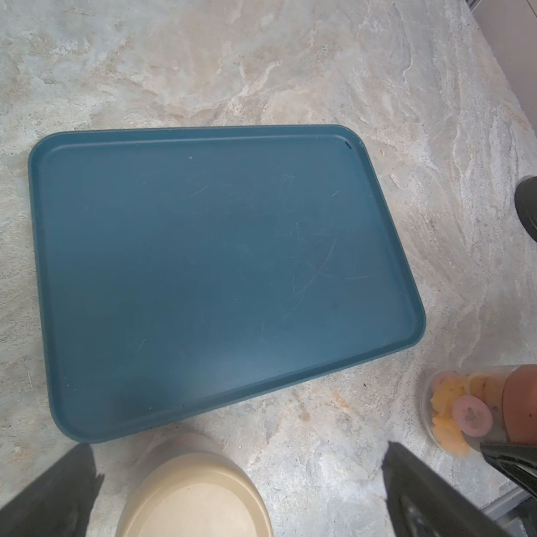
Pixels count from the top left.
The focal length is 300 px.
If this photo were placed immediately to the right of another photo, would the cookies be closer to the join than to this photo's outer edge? no
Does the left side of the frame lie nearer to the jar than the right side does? no
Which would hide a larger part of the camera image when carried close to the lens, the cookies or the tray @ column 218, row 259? the tray
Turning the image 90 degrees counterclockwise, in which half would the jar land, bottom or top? top
